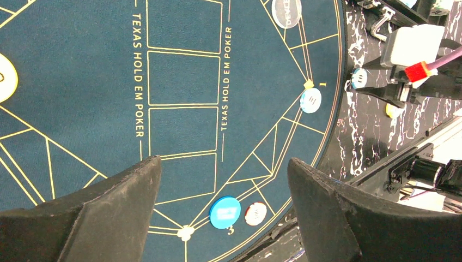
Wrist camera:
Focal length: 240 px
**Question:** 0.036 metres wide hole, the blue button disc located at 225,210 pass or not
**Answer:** no

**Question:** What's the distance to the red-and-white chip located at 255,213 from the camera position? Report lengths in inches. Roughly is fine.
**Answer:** approximately 15 inches

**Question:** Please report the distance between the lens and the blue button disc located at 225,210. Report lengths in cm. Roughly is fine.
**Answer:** approximately 35 centimetres

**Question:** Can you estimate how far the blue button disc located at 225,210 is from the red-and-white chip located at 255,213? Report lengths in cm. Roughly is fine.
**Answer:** approximately 6 centimetres

